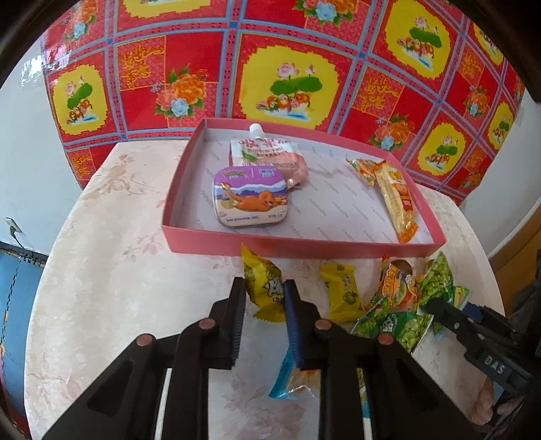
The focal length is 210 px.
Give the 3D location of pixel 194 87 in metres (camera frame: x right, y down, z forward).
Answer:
(-0.078, -0.165, 0.188)

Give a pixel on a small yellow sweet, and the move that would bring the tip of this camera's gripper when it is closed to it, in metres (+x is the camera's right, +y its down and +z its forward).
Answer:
(342, 291), offset (0.054, 0.006, -0.004)

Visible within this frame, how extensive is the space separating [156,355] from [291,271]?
11.1 centimetres

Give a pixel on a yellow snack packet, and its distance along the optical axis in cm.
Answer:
(265, 288), 11.0 cm

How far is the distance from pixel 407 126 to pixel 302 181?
0.199m

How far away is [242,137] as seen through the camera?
0.240 meters

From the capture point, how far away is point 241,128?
0.233 meters

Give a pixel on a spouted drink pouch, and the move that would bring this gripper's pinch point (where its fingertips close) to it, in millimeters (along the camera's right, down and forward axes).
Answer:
[267,152], offset (6, -109, 56)

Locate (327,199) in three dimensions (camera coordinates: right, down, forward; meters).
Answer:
(0.069, -0.032, 0.206)

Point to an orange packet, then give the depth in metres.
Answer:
(397, 284), 0.133 metres

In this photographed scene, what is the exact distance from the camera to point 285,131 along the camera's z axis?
0.794ft

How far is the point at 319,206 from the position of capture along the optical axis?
198mm

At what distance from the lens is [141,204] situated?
0.165 metres

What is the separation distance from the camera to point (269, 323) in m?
0.126

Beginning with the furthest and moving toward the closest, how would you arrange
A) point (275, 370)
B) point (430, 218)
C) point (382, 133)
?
1. point (382, 133)
2. point (430, 218)
3. point (275, 370)

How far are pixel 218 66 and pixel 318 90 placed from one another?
11.9 centimetres

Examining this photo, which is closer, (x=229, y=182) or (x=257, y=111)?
(x=229, y=182)

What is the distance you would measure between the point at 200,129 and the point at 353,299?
226 millimetres

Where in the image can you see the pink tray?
(237, 242)

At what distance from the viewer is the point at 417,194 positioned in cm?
21.1

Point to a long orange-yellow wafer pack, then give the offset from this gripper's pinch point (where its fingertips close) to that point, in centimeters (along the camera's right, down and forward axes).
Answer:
(397, 200), offset (15.2, -6.9, 6.2)

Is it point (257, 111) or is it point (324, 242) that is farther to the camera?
point (257, 111)

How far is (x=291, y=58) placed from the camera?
16.6 centimetres
